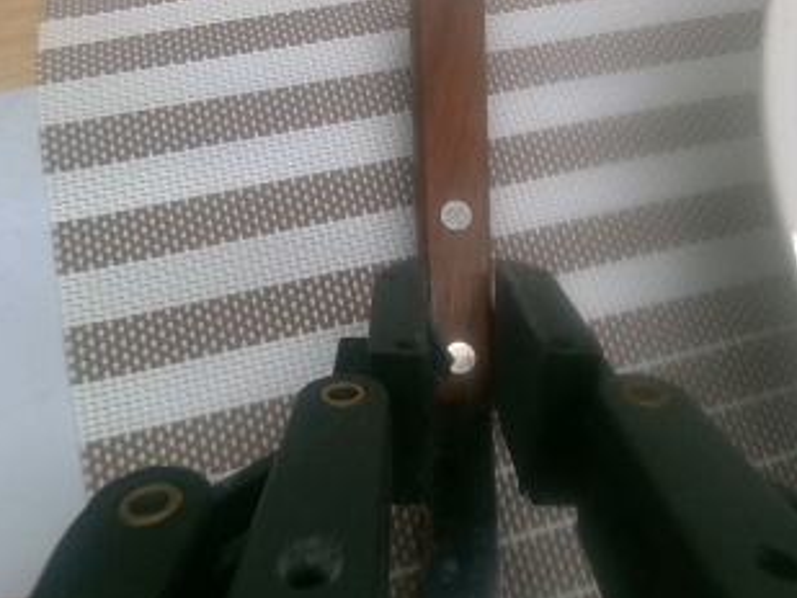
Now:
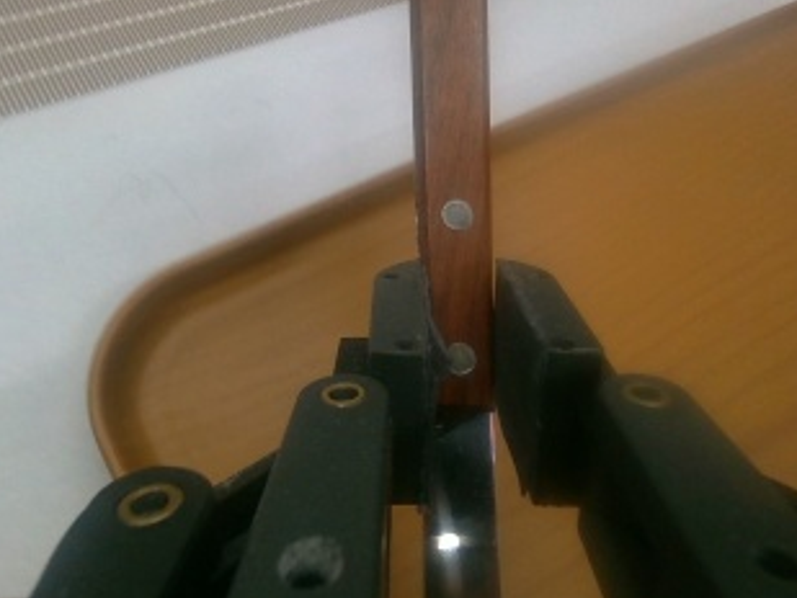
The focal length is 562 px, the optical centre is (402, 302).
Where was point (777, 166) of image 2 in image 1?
out of view
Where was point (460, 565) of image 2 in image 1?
moved
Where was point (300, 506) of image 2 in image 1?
on the gripper
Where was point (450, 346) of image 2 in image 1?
moved
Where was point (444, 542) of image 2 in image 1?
moved
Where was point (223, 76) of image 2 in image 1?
out of view
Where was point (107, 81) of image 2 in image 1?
out of view
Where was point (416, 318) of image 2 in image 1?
on the gripper
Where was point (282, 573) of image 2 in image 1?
on the gripper
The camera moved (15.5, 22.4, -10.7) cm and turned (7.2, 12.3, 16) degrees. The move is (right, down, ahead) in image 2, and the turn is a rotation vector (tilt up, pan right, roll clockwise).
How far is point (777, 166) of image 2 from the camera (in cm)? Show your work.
Match in image 1: out of view, so can't triangulate
Depth by eye ~ 22.6 cm
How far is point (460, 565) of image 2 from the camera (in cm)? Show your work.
Match in image 1: it moved, so can't triangulate
Depth by eye ~ 9.0 cm
